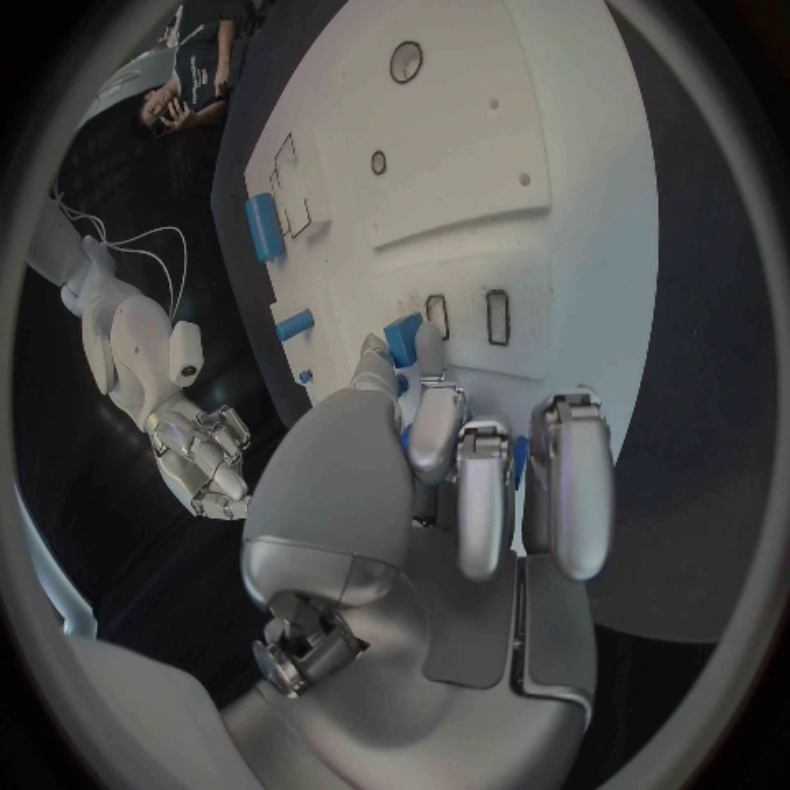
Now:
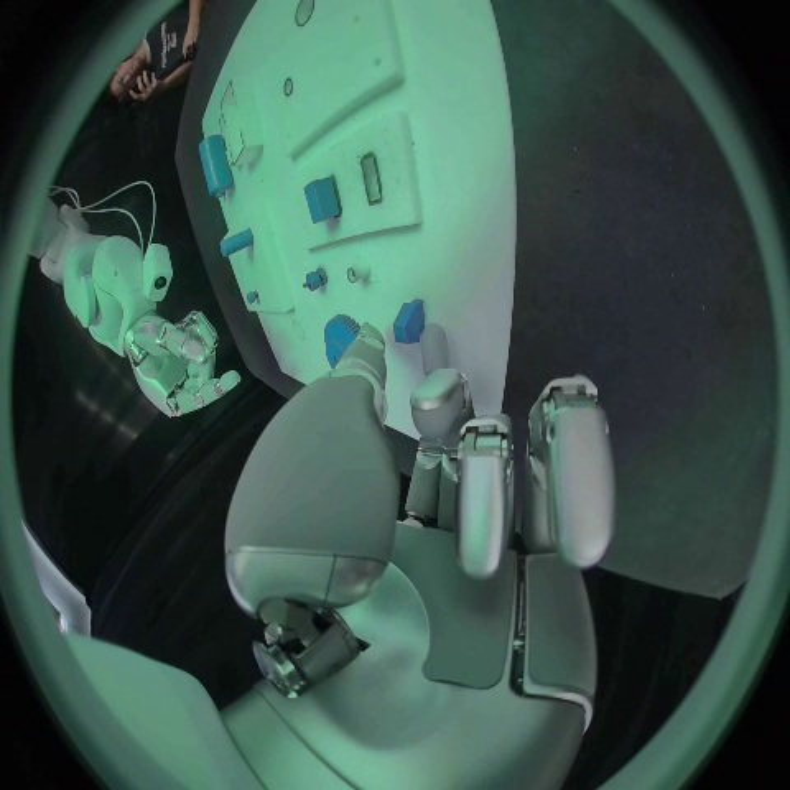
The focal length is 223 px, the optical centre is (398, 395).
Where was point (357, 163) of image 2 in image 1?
[482, 295]
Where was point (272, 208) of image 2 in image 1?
[340, 295]
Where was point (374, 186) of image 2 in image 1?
[500, 328]
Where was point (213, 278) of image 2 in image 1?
[250, 333]
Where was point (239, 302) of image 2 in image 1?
[283, 366]
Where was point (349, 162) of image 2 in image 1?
[469, 289]
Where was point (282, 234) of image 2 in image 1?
[352, 327]
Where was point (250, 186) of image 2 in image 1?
[310, 262]
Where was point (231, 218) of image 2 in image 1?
[280, 287]
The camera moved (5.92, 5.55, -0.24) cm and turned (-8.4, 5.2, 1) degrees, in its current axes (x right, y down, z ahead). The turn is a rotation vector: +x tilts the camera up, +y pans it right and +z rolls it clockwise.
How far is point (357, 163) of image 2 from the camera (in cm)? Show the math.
Match in image 1: (482, 295)
Lens distortion: too large to triangulate
Depth ~ 10.9 cm
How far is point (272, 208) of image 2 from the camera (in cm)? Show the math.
Match in image 1: (340, 295)
Lens distortion: too large to triangulate
Depth ~ 17.9 cm
